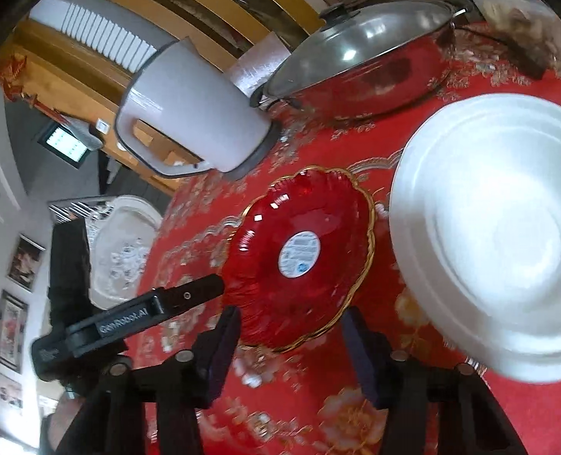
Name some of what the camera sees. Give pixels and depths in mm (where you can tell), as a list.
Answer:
- white chair [122, 246]: 795 mm
- white bowl [499, 234]

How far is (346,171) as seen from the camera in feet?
0.711

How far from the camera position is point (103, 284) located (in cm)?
74.7

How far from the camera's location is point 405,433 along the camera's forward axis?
0.119ft

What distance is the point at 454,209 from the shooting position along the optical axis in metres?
0.107

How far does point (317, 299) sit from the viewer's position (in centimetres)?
16.7

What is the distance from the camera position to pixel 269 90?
26.7 cm

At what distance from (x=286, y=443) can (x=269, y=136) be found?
38.6cm

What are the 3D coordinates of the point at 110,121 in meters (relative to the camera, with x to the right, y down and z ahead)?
(-0.826, -0.536, 0.849)

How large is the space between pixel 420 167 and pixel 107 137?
1.360 meters

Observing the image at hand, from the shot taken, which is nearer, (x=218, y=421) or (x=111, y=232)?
(x=218, y=421)

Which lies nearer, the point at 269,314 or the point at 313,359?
the point at 313,359

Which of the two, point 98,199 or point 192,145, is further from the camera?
point 98,199

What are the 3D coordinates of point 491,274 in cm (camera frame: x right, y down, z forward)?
(11.7, 2.3, 9.1)

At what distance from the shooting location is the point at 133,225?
31.82 inches

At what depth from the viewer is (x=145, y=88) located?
246mm

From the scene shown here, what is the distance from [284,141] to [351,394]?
32.4 centimetres

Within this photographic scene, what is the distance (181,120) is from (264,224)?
0.211 meters
